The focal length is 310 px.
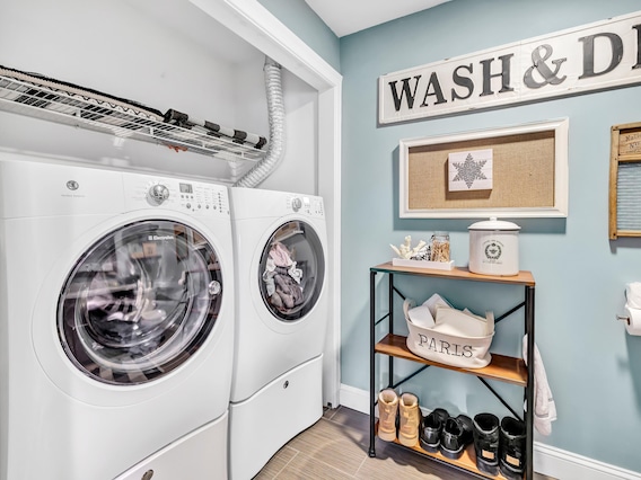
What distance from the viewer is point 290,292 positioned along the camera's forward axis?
1564 mm

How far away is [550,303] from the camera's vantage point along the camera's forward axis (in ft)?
4.67

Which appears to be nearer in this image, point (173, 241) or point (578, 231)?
point (173, 241)

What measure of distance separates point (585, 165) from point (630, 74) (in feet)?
1.21

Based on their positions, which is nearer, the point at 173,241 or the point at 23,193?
the point at 23,193

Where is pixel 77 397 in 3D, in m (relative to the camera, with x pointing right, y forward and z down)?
(-0.65, 0.84, 0.42)

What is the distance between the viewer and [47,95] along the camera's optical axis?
115cm

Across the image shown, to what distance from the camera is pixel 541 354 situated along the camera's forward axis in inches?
57.1

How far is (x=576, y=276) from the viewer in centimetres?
137

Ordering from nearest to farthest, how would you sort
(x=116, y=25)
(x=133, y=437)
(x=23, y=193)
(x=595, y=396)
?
(x=23, y=193)
(x=133, y=437)
(x=595, y=396)
(x=116, y=25)

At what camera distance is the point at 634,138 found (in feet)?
4.06

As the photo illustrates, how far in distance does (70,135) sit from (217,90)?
0.98m

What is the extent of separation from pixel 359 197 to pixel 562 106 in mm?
1039

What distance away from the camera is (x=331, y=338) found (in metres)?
1.96

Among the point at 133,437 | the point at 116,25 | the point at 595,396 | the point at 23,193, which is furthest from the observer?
the point at 116,25

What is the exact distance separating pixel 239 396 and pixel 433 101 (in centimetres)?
170

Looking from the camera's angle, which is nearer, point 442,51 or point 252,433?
point 252,433

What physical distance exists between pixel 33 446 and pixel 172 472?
1.50 feet

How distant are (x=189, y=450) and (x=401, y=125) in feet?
5.86

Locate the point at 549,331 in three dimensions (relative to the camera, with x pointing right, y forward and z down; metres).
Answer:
(1.05, 1.43, 0.42)

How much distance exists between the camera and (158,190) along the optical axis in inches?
39.2

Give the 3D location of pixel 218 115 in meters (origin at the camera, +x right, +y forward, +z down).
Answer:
(-0.71, 2.17, -0.86)

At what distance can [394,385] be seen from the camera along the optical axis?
70.3 inches
